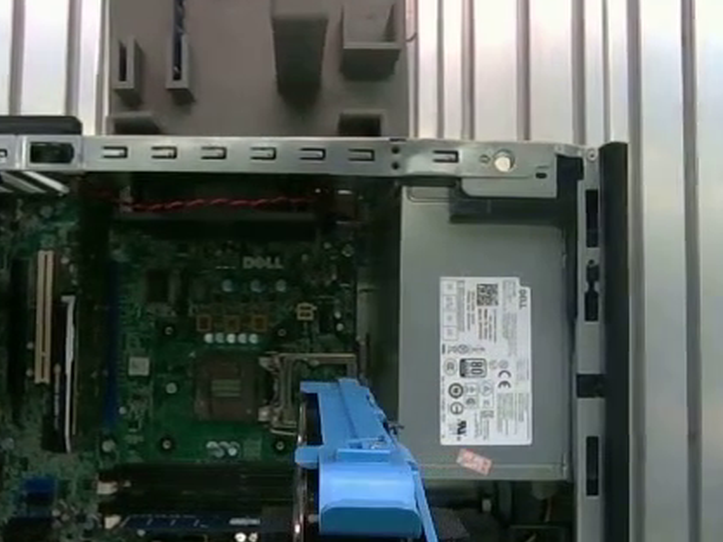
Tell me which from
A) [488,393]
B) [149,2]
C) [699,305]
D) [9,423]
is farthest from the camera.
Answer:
[699,305]

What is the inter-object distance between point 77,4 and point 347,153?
0.957ft

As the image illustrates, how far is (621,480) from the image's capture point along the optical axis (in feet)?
1.021

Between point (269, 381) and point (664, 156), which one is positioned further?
point (664, 156)

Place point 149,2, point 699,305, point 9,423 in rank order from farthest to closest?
point 699,305 > point 149,2 > point 9,423

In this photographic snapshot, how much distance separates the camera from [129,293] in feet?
1.466

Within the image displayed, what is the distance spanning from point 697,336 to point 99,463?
16.53 inches

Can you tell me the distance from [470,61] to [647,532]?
1.159 feet

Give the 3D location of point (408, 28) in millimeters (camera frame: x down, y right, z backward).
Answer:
(-173, 33, -496)

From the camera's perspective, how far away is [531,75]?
50.1 cm

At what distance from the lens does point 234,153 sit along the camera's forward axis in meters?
0.302

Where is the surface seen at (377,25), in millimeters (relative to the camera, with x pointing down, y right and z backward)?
(-171, 10, -482)

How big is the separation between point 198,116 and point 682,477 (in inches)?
16.49

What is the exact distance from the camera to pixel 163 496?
0.432 meters

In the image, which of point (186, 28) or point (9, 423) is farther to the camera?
point (186, 28)

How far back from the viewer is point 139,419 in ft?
1.451

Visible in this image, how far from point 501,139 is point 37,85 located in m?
0.331

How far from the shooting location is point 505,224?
0.328m

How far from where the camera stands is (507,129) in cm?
49.7

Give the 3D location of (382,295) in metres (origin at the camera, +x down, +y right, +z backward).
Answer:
(0.014, 0.011, -0.395)

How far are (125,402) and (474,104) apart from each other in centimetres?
31.6

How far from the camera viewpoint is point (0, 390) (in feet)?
1.426

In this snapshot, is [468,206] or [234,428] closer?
[468,206]
